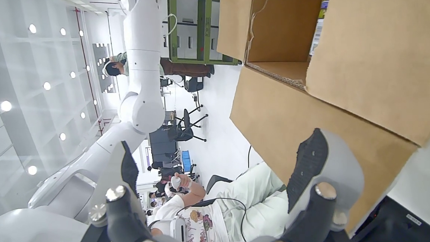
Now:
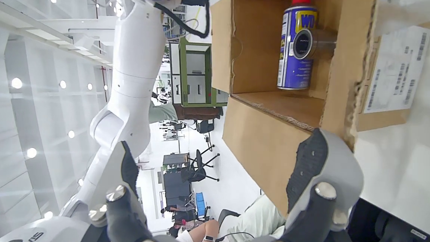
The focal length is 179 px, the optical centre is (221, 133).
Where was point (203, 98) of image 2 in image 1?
[195, 53]
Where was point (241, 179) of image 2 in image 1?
[230, 142]
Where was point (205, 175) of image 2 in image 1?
[193, 135]
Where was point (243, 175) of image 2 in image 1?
[232, 138]
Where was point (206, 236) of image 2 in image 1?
[197, 201]
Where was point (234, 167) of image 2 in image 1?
[224, 130]
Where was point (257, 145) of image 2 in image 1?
[287, 136]
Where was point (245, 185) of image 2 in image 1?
[233, 148]
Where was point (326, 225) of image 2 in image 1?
on the gripper
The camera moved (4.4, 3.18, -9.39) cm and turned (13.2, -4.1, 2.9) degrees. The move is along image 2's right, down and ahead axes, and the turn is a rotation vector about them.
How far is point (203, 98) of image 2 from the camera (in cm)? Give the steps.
Match in image 1: (195, 53)
Lens distortion: small
Corrected for the turn = (195, 53) rotated by (-13.2, 4.1, -2.9) degrees = (207, 100)
Shift in x = 207 - 203 = 4 px, too small to triangulate
Depth by eye: about 213.8 cm
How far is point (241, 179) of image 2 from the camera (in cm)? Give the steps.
Match in image 1: (230, 142)
Lens distortion: small
Corrected for the turn = (230, 142) rotated by (-13.2, 4.1, -2.9) degrees = (245, 184)
Shift in y = 184 - 179 = 5 px, too small to triangulate
Depth by eye: about 245.9 cm
